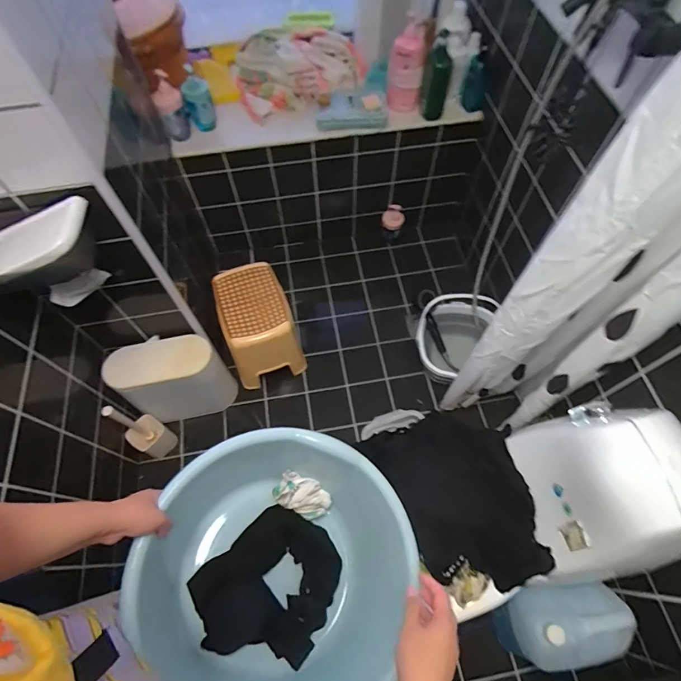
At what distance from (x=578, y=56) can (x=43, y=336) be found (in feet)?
4.59

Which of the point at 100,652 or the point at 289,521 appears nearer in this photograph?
the point at 100,652

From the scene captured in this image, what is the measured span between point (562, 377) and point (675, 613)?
559 mm

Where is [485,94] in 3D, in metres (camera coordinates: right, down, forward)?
(0.474, -0.804, 1.332)

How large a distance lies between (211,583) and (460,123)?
1.52 m

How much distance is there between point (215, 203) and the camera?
1531 millimetres

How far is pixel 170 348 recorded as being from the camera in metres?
1.22

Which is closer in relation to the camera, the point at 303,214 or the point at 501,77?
the point at 501,77

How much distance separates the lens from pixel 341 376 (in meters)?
1.53

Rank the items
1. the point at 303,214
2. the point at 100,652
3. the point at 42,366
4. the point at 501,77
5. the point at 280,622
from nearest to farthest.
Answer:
the point at 100,652 < the point at 280,622 < the point at 42,366 < the point at 501,77 < the point at 303,214

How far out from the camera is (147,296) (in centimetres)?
130.1

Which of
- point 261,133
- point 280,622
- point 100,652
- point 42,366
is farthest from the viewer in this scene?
point 261,133

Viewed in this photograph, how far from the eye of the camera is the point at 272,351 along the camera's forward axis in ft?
4.41

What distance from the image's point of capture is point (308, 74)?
53.56 inches

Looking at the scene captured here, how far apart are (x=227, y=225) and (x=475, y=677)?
168.7cm

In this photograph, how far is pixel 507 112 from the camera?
1.25 m

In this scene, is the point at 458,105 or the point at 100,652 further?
the point at 458,105

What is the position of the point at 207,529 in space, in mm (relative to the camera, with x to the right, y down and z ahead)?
(-265, 377, 813)

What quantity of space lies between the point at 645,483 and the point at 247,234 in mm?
1539

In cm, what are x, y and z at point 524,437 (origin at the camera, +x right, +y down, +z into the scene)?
(38.8, 20.5, 86.0)

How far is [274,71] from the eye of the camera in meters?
1.40

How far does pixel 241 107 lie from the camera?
55.77 inches

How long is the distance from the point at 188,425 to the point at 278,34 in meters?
1.36
